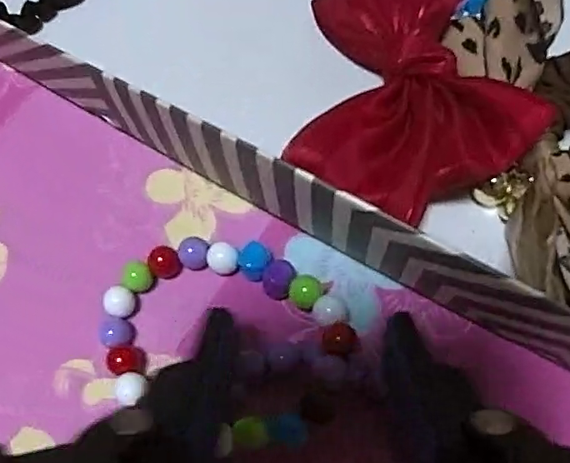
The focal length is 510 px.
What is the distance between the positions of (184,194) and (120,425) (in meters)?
0.097

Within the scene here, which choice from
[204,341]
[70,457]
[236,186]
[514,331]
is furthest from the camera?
[236,186]

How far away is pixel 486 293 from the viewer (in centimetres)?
12.0

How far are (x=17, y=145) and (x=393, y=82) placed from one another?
0.141m

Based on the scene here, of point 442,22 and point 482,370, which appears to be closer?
point 482,370

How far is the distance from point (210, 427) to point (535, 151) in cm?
12.2

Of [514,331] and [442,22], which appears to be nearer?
[514,331]

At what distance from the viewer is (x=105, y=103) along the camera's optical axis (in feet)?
0.520

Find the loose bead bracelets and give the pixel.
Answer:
[193,290]

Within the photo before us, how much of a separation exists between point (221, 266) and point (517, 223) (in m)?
0.090

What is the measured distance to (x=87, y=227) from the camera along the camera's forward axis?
161 millimetres

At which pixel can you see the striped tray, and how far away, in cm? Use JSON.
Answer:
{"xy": [193, 131], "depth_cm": 13.5}

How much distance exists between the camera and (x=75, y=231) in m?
0.161

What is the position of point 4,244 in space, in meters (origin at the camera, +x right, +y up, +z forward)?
(-0.098, -0.006, 0.159)

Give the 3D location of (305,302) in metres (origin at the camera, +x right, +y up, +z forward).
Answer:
(0.006, -0.020, 0.140)

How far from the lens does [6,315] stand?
0.487ft

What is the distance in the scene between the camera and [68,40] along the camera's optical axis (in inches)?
7.79

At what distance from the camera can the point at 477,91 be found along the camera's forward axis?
0.144 metres

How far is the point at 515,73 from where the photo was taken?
0.150 metres
